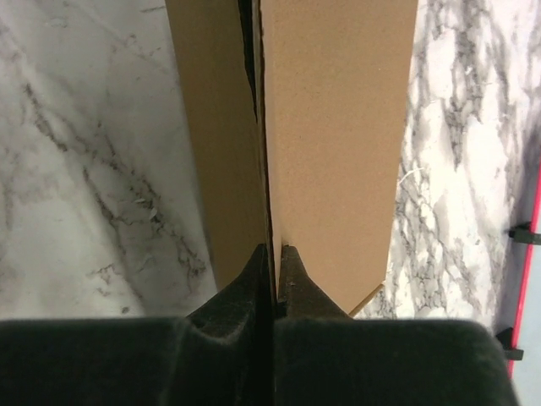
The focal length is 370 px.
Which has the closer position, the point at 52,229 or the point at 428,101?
the point at 52,229

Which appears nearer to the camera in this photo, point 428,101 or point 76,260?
point 76,260

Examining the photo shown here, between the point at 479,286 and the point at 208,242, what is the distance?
352 millimetres

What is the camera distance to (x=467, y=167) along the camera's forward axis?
1.153ft

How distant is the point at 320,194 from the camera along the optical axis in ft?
0.55

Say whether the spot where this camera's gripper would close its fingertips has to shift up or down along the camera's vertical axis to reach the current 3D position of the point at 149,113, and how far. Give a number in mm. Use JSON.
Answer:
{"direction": "up", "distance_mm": 64}

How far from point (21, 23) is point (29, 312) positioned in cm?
12.7

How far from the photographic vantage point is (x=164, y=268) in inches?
8.16

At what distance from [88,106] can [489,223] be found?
0.41m

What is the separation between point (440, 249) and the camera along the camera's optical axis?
0.35 m

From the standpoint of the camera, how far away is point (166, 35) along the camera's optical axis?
0.18 m

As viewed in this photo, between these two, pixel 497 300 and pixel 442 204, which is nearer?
pixel 442 204

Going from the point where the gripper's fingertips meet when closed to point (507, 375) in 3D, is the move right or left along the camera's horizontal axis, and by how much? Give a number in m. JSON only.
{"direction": "right", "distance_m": 0.016}

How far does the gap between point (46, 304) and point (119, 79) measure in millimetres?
112

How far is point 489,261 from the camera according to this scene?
415 millimetres

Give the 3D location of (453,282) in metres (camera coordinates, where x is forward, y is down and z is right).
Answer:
(0.379, 0.085, 0.196)

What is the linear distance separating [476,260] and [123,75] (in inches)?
15.47

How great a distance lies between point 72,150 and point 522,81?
432mm

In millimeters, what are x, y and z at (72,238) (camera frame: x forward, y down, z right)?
(180, 17, -94)

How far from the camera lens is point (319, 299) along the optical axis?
8.7 centimetres

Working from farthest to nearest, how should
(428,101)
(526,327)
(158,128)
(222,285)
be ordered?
(526,327), (428,101), (222,285), (158,128)

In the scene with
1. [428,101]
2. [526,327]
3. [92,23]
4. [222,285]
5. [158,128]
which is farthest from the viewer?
[526,327]

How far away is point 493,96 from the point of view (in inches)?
13.85

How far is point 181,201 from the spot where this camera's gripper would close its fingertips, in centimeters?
8.0

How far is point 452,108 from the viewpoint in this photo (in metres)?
0.32

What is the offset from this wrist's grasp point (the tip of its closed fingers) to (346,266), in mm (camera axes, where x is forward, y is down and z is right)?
(54, 16, 38)

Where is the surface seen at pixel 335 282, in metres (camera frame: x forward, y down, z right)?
(0.198, 0.043, 0.035)
